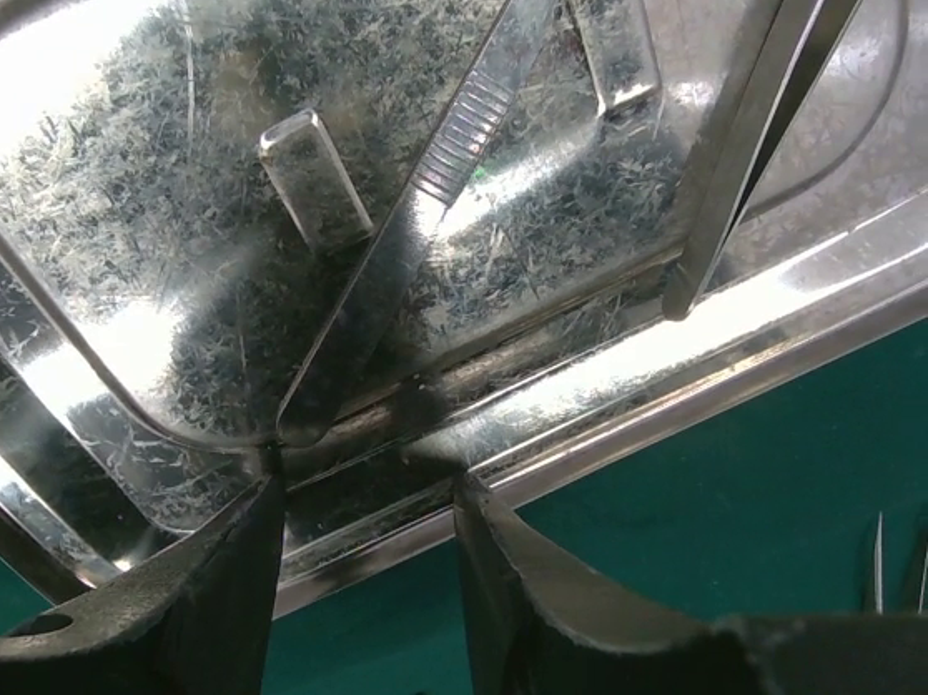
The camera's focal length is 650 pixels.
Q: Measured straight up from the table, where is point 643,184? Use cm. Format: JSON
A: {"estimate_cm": 0.0}
